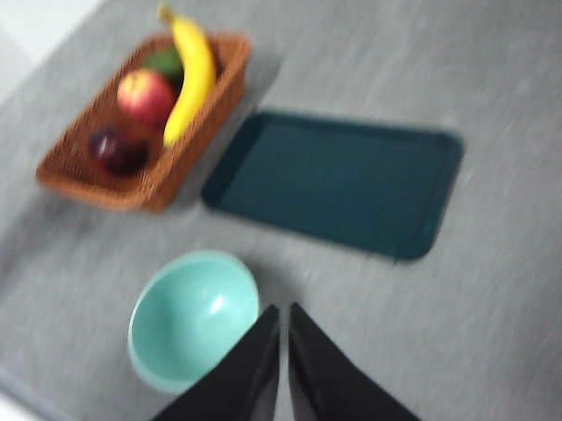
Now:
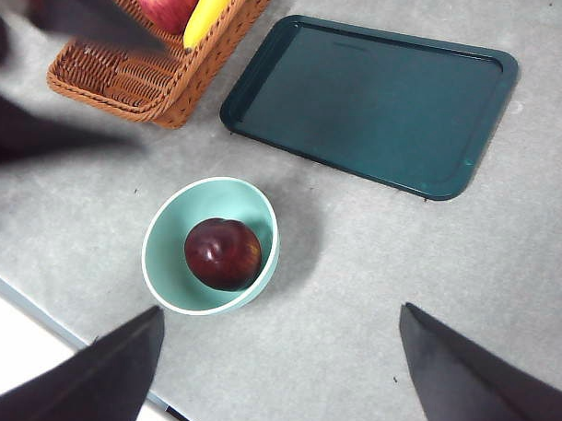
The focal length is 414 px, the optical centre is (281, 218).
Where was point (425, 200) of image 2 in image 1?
[394, 262]
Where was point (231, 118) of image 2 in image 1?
[211, 198]
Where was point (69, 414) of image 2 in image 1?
on the gripper
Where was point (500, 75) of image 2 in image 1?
[447, 150]
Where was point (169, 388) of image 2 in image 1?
out of view
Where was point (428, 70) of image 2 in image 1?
[386, 148]
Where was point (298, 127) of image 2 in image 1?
[274, 203]
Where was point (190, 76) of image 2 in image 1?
[173, 164]
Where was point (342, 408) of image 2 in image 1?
out of view
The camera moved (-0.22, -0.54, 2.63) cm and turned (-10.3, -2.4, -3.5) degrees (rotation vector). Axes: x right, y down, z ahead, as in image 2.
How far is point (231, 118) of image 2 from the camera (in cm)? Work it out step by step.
In image 1: (211, 198)
Lens distortion: small
Corrected for the turn = (211, 198) rotated by (10.3, 2.4, 3.5) degrees = (231, 118)
Disparity in x = 231 − 231 = 0 px, too small to triangulate
Estimated depth ≈ 45.4 cm
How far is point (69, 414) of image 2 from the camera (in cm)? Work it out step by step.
In image 1: it moves with the camera, so can't triangulate
Estimated depth ≈ 7.7 cm
